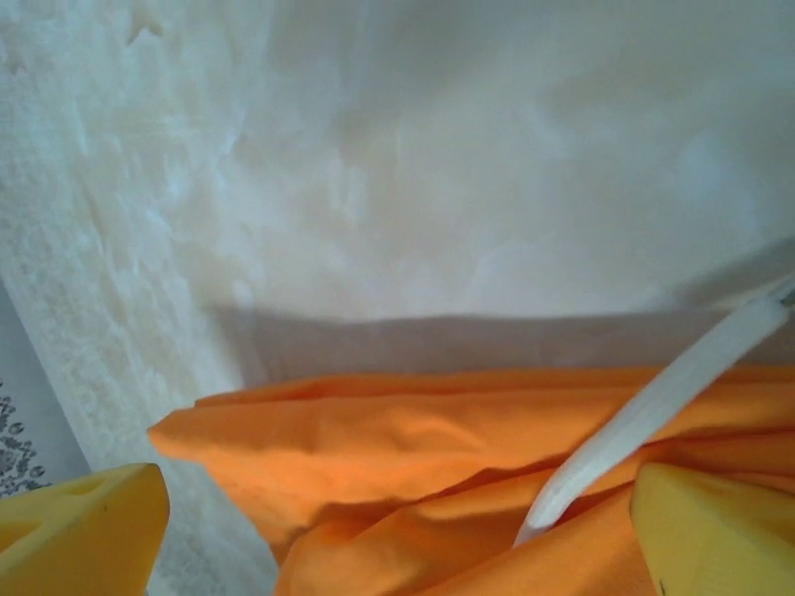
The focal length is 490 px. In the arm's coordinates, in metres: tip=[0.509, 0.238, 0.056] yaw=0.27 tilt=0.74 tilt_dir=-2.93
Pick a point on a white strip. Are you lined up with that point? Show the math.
White strip: at (645, 416)
Where the gripper would land if it went straight down: (466, 433)
Offset right in the picture ≈ 0.032 m
Offset up in the picture ≈ 0.018 m
Picture right, in the arm's axes = (cos(yaw), sin(yaw)) = (cos(0.27), sin(0.27)) = (0.964, 0.267)
Picture up, in the arm's axes = (-sin(yaw), cos(yaw)) = (-0.267, 0.964)
Move = offset right × picture right + offset up × picture up = 0.032 × (0.964, 0.267) + 0.018 × (-0.267, 0.964) = (0.026, 0.026) m
Target = tip + move = (0.509, 0.238) + (0.026, 0.026) = (0.535, 0.264) m
Length of the move = √(0.026² + 0.026²) = 0.037 m
Lined up (within 0.02 m)? 0.037 ≥ 0.02, so no
